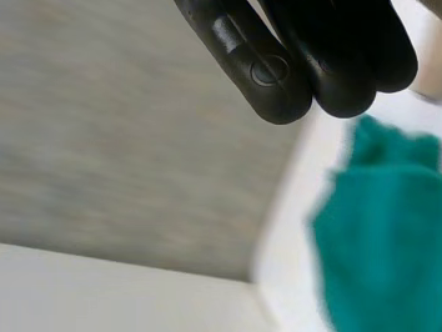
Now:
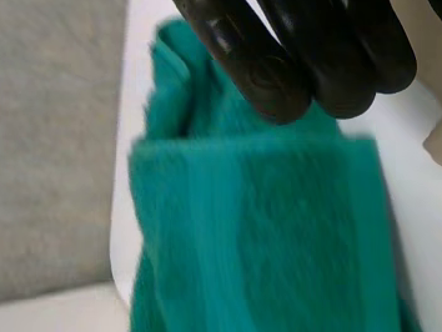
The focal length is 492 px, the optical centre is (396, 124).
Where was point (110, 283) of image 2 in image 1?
[250, 284]
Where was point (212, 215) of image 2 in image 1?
[380, 198]
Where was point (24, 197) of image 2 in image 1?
[222, 207]
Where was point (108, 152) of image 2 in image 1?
[275, 191]
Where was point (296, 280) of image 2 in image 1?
[413, 232]
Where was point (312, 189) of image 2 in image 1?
[428, 193]
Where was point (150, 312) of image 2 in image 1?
[329, 249]
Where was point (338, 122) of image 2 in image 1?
out of view
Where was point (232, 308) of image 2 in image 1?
[379, 242]
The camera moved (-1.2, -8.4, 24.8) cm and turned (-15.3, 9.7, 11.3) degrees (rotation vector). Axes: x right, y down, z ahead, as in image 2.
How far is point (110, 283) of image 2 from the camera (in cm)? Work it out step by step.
In image 1: (250, 284)
Lens distortion: small
With the camera's turn undone = (250, 284) rotated by (15.3, -9.7, -11.3) degrees = (188, 186)
Parallax in y = 186 - 283 = -97 px
Pixels from centre = 186 - 124 = 62 px
Depth = (focal length × move down - pixels from centre × move ahead) / parallax = (492 × (-8.4) - 62 × 24.8) / (-97) = (-4132.8 - 1537.6) / (-97) = -5670.4 / (-97) = 58.5 cm
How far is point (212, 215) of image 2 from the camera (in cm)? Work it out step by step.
In image 1: (380, 198)
Lens distortion: small
With the camera's turn undone = (380, 198) rotated by (15.3, -9.7, -11.3) degrees = (298, 77)
Parallax in y = 77 - 215 = -138 px
Pixels from centre = 77 - 124 = -47 px
Depth = (focal length × move down - pixels from centre × move ahead) / parallax = (492 × (-8.4) - (-47) × 24.8) / (-138) = (-4132.8 - (-1165.6)) / (-138) = -2967.2 / (-138) = 21.5 cm
